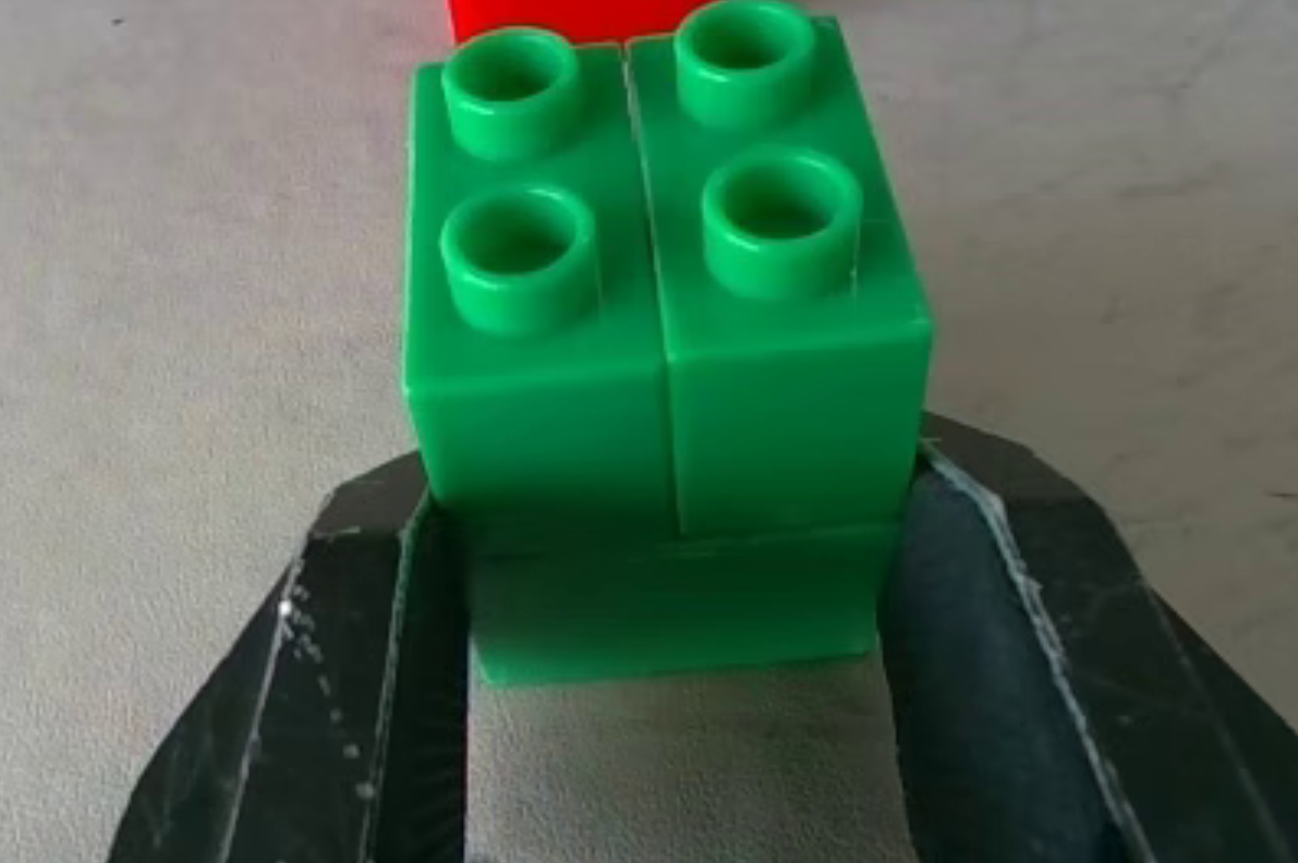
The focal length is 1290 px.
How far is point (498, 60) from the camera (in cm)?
9.4
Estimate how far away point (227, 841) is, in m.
0.062
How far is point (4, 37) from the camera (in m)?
0.175
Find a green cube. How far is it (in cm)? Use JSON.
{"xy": [531, 289], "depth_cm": 7.9}
